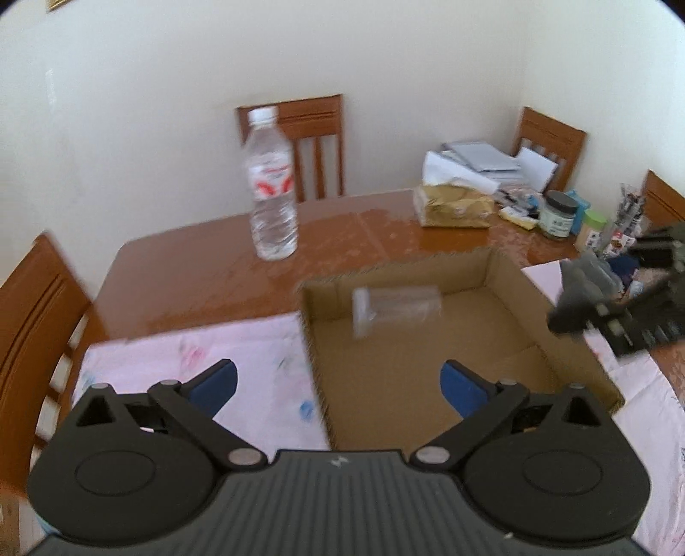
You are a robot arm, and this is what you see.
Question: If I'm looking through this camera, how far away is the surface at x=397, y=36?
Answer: The surface at x=397, y=36 sits about 93.1 cm away.

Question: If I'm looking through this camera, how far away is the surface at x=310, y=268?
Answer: The surface at x=310, y=268 sits about 46.0 cm away.

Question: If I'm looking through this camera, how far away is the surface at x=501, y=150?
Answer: The surface at x=501, y=150 sits about 136.5 cm away.

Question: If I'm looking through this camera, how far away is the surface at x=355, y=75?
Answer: The surface at x=355, y=75 sits about 101.0 cm away.

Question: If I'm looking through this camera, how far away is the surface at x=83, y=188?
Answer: The surface at x=83, y=188 sits about 94.4 cm away.

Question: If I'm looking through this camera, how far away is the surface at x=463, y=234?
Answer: The surface at x=463, y=234 sits about 51.9 cm away.

